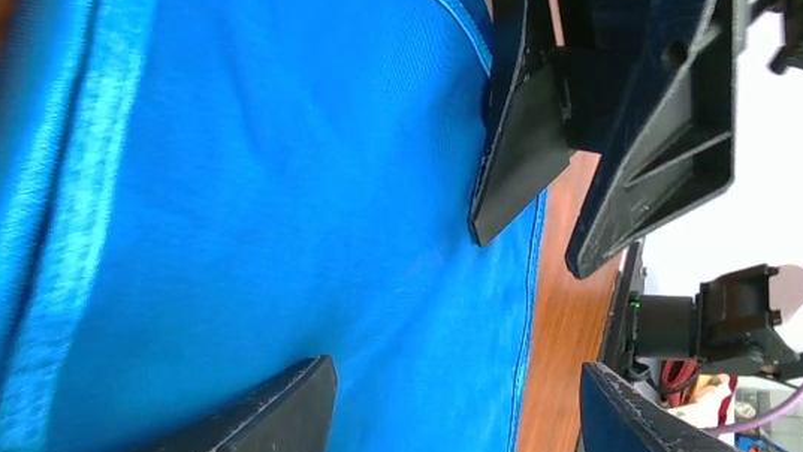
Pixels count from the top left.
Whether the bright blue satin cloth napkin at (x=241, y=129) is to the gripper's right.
no
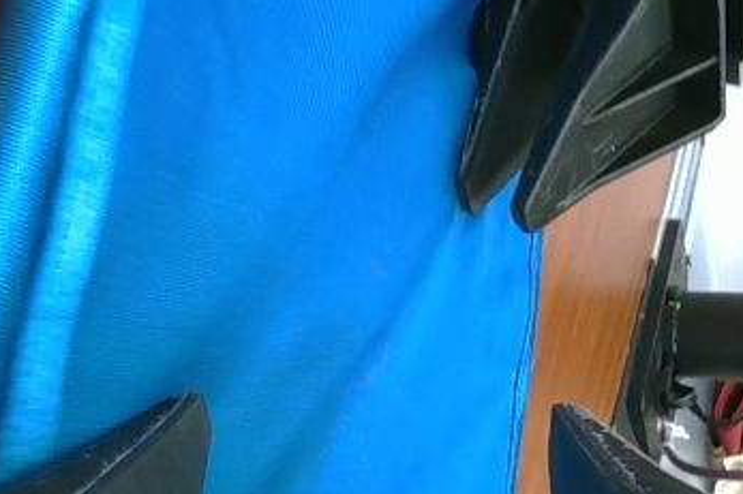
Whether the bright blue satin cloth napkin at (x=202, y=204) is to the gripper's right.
no
